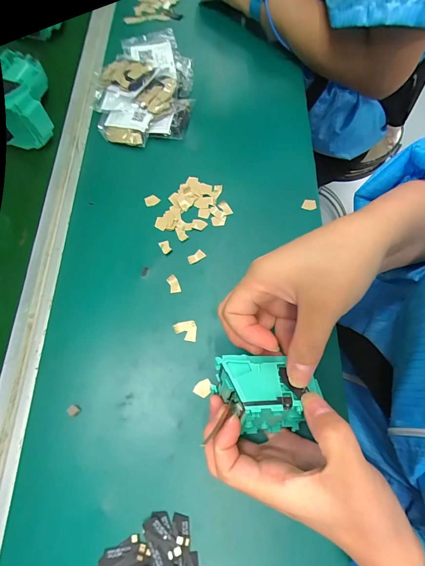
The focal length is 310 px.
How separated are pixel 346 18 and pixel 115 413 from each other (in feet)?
1.656

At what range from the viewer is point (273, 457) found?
230mm

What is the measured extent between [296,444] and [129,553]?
161mm

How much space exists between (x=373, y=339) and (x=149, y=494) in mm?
272

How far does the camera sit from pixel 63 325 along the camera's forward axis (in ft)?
1.067

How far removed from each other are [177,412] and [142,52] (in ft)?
1.600

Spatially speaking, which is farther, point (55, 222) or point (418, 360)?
point (55, 222)

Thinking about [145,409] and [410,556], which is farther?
[145,409]

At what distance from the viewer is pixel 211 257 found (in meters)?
0.356

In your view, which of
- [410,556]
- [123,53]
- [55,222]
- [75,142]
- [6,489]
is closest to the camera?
[410,556]

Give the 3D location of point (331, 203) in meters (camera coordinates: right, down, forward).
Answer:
(0.488, -0.327, 1.275)

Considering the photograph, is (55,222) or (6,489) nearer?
(6,489)

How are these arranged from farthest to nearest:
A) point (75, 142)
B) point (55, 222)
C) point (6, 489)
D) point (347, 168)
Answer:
point (347, 168)
point (75, 142)
point (55, 222)
point (6, 489)

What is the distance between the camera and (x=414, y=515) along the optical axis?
266 mm

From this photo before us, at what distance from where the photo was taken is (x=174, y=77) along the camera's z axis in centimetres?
42.6

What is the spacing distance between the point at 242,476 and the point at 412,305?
0.184 metres

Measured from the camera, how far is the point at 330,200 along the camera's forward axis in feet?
4.149

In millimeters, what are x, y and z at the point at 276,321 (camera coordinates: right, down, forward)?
(52, 31, 254)

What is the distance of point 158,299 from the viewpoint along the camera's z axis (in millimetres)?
335

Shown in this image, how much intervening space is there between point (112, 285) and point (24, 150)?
0.766ft

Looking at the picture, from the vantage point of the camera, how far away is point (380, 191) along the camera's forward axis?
0.284 meters

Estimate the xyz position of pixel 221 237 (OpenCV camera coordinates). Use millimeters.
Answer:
(11, -53, 368)

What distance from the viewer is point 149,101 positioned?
41.1 cm
